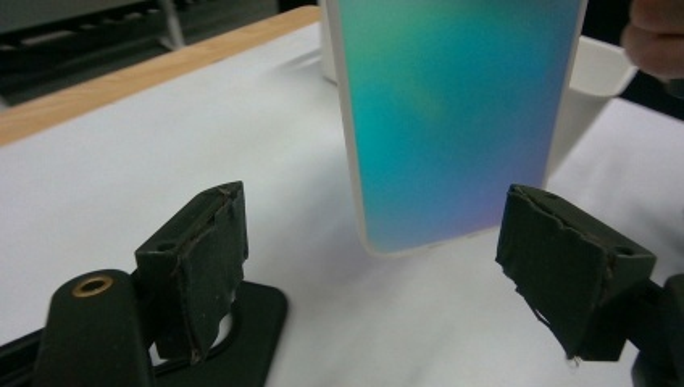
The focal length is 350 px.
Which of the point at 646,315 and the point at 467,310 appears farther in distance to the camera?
the point at 467,310

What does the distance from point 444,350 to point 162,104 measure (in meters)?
0.34

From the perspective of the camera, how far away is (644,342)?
0.06 metres

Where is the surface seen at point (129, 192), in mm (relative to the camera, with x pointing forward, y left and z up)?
(272, 166, 1)

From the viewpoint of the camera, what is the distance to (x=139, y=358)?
0.05 meters

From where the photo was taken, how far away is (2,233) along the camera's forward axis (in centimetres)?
24.0

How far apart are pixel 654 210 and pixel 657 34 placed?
0.23 meters

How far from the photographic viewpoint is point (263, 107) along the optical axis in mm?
361

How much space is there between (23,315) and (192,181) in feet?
0.43

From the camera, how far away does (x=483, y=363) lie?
0.20 m

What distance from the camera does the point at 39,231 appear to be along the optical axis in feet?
0.80

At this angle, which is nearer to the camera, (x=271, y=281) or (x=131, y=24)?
(x=271, y=281)

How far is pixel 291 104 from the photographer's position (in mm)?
369

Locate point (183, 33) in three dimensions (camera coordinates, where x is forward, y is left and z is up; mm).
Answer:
(1877, 858, 869)

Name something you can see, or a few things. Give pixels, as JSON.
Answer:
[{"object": "case", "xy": [450, 121]}]

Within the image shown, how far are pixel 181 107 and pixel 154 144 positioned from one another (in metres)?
0.06

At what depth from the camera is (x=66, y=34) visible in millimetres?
1736

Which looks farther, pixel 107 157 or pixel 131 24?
pixel 131 24
